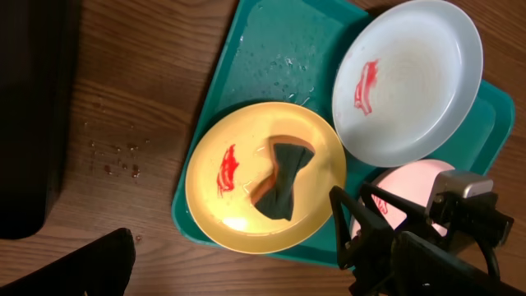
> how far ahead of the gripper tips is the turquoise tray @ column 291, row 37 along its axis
approximately 9.1 inches
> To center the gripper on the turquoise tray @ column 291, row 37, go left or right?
right
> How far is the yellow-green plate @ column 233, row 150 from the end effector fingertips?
approximately 8.2 inches
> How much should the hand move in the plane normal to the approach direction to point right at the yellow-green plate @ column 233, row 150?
1.3 inches left and 2.4 inches down
